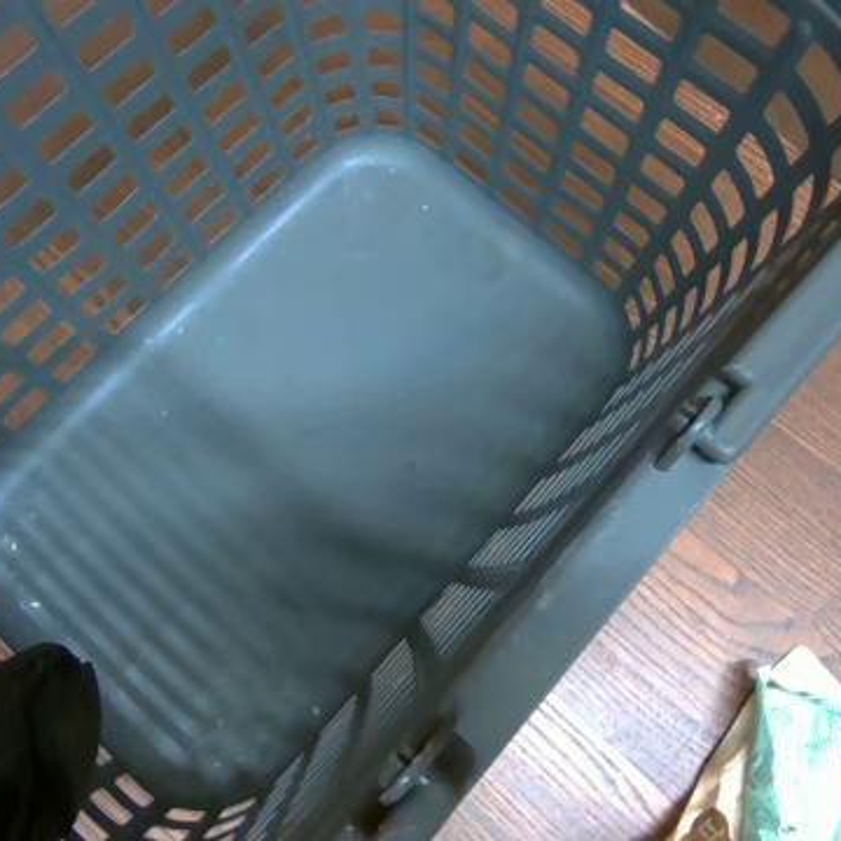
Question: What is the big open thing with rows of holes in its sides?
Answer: A plastic basket

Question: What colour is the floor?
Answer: Brown

Question: Side of the grey basket at column 293, row 445 with respect to the end effector: left or right?
Answer: left

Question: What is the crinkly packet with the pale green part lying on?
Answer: The wood-grain floor

Question: Report the distance the grey basket at column 293, row 445 lies ahead of the fingertips along the gripper's heading.
Answer: ~30.9 centimeters

